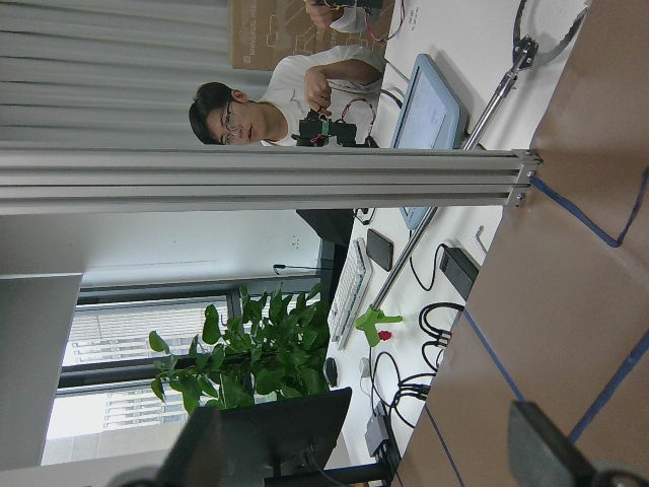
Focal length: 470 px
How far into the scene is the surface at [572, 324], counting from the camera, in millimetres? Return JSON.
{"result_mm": 513}

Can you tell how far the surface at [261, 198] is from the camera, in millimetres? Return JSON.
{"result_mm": 486}

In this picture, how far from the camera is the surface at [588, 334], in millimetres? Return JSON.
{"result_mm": 493}

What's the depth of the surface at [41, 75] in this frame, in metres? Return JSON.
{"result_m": 2.988}

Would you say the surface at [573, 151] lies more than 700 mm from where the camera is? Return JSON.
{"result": false}

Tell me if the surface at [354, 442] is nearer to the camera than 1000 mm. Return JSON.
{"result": false}

